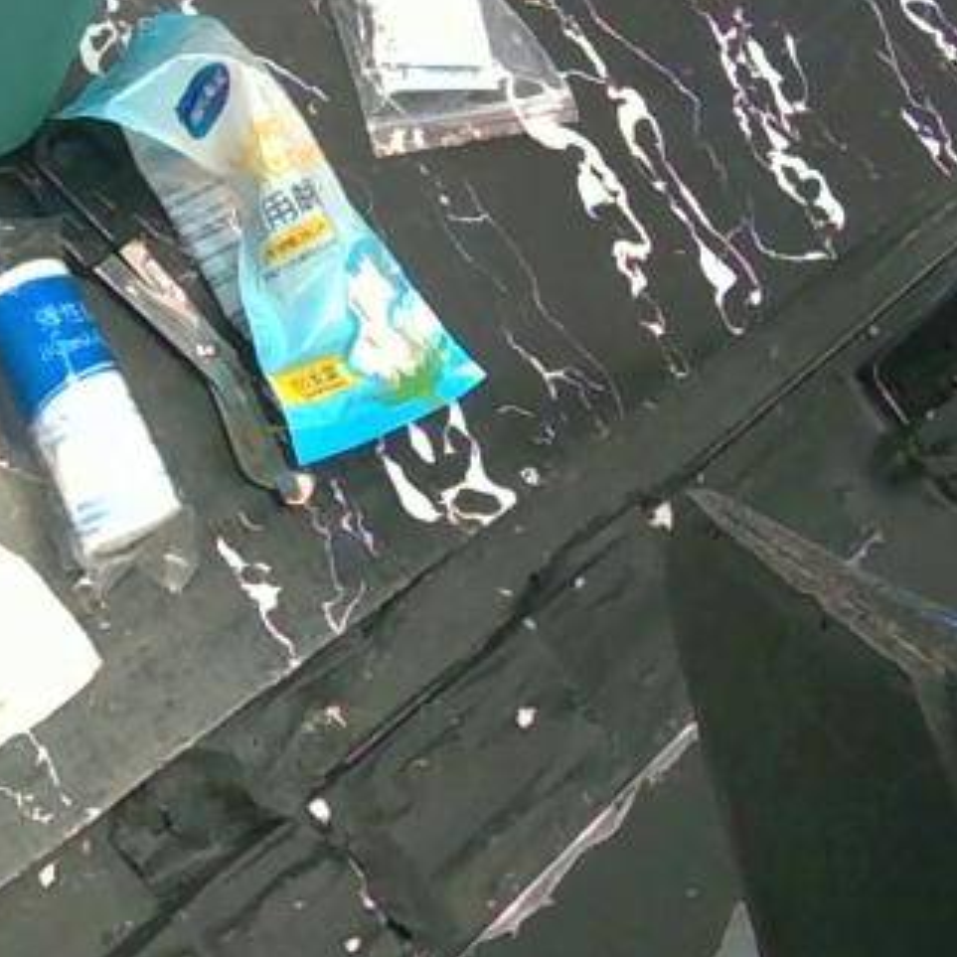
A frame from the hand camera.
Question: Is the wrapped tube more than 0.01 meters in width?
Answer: yes

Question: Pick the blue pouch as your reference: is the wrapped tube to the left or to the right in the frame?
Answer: left

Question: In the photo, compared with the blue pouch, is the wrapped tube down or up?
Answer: down

